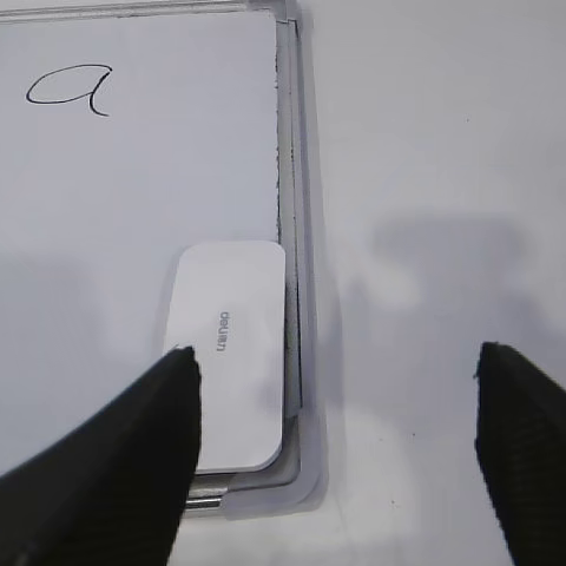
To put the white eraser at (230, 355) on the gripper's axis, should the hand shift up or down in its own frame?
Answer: Down
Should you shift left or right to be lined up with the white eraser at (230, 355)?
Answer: Left
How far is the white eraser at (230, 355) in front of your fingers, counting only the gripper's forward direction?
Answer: 147 mm
